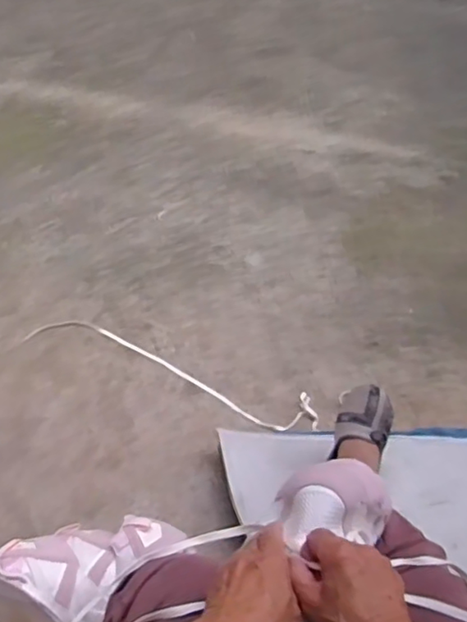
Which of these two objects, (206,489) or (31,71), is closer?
(206,489)

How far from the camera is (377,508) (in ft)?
2.031

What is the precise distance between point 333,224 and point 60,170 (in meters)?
0.721

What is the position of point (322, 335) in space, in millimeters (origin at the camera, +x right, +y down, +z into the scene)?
(185, 54, 1312)

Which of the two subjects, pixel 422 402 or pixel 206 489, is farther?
pixel 422 402

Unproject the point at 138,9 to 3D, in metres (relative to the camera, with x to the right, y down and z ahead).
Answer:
(-0.337, -1.043, 2.254)

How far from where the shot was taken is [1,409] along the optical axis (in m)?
1.085

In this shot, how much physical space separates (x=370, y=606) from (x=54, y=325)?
3.108ft

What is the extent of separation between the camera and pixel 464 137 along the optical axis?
1.942 metres

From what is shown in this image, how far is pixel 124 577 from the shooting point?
565 mm

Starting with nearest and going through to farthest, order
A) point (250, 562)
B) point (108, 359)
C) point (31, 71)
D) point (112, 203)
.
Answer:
point (250, 562), point (108, 359), point (112, 203), point (31, 71)

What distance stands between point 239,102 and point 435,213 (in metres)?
0.672

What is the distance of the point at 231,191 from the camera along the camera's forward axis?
157.0cm

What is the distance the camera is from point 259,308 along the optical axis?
1344mm

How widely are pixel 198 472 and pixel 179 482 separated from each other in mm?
41

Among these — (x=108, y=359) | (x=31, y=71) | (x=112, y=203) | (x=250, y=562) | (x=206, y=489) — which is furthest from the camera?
(x=31, y=71)

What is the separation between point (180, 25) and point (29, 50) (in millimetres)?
518

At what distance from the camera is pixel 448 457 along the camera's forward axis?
1.061 m

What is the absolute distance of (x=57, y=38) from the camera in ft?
7.115

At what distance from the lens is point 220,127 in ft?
5.909

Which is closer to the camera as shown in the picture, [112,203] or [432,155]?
[112,203]

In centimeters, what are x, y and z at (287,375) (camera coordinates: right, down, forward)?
(10.7, 13.0, 122.4)

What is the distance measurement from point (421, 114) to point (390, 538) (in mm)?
1663
